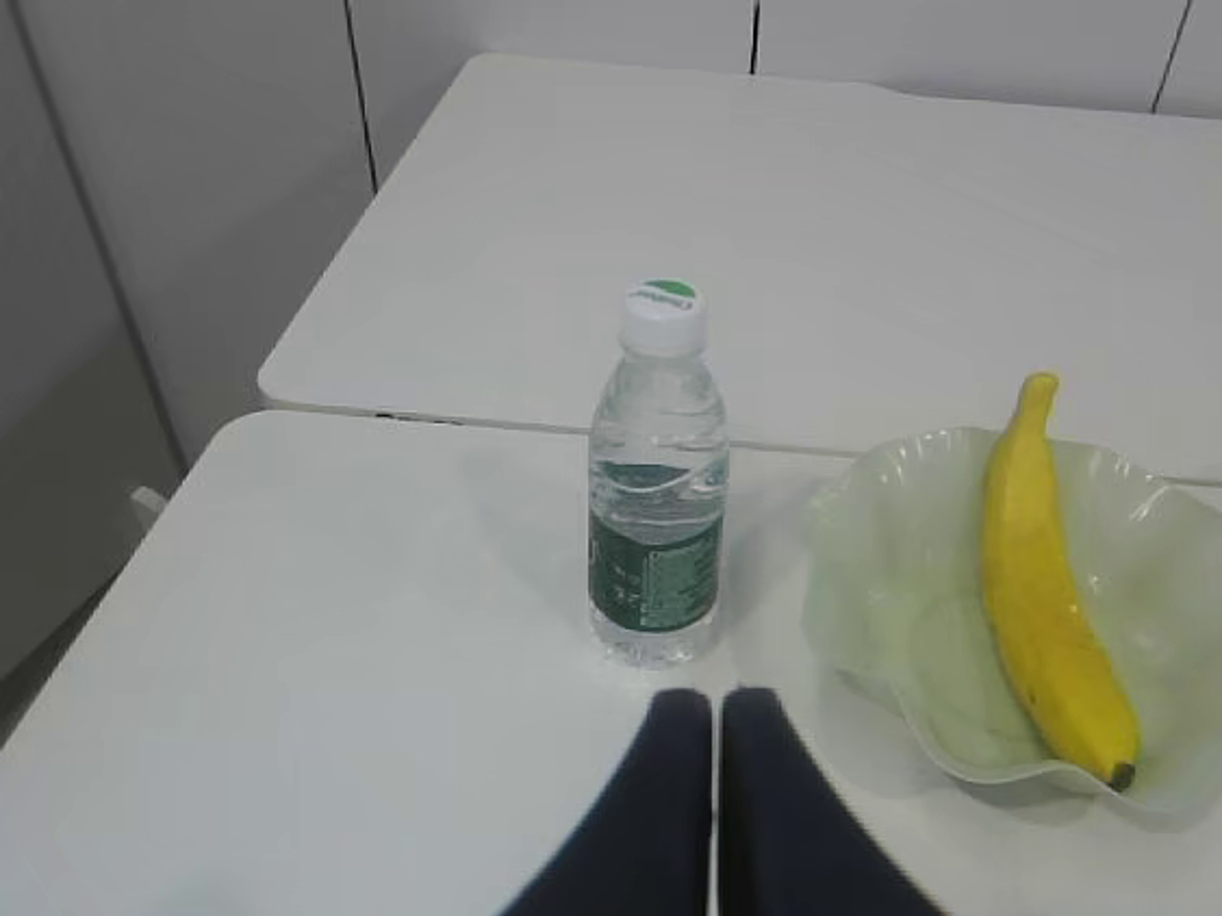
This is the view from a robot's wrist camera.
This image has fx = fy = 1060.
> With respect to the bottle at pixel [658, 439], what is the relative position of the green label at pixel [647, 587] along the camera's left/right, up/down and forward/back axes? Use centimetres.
left 1 cm / down 6 cm / forward 3 cm
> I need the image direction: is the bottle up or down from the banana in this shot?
up
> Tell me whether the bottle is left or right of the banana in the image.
left
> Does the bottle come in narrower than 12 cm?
yes
